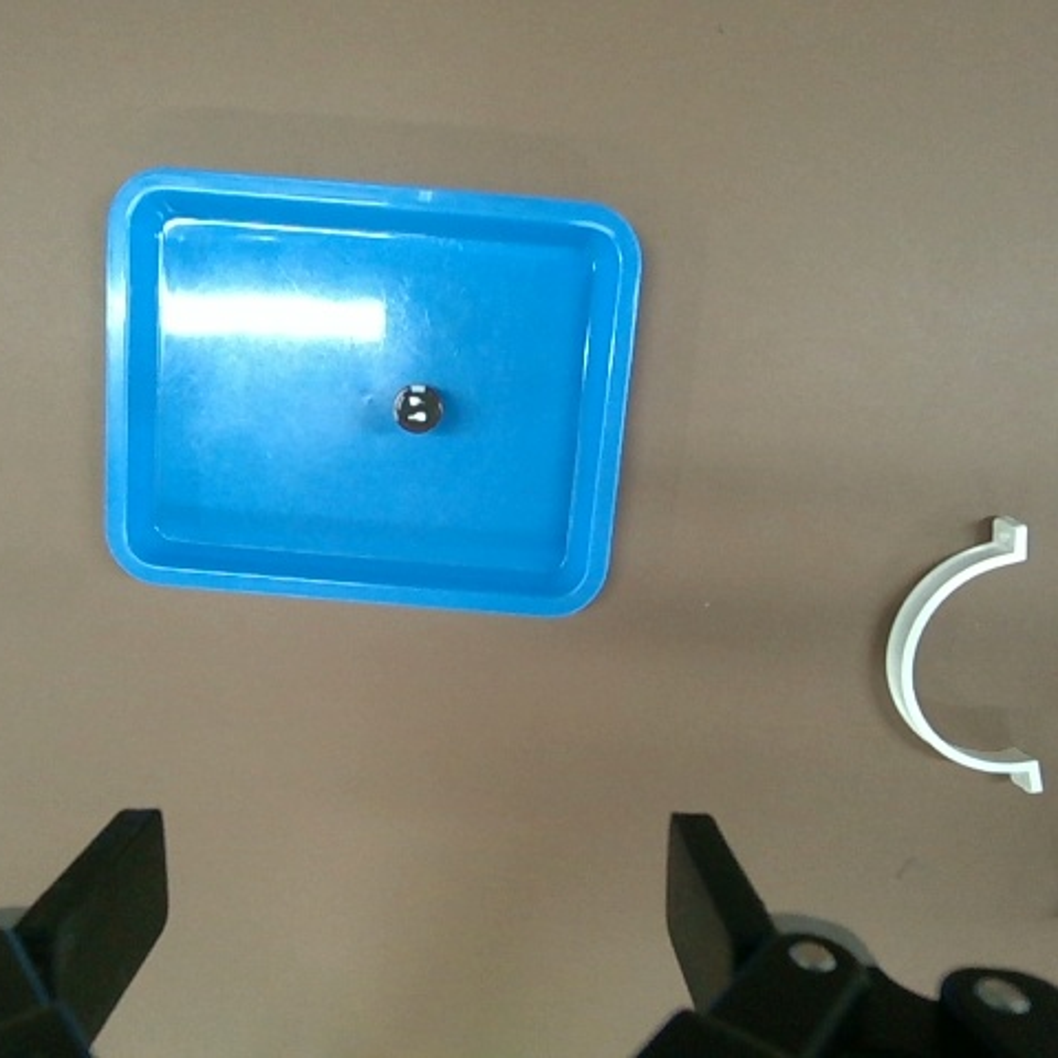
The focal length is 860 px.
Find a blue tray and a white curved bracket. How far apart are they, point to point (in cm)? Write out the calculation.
Blue tray: pixel (366, 384), depth ≈ 57.0 cm
White curved bracket: pixel (979, 560), depth ≈ 57.4 cm
Gap across the image ≈ 43.0 cm
Depth gap = 57.4 - 57.0 = 0.4 cm
Distance = √(gap across the image² + depth gap²) = √(43.0² + 0.4²) = 43.0 cm
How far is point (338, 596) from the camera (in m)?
0.57
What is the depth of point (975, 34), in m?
0.53
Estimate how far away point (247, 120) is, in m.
0.54
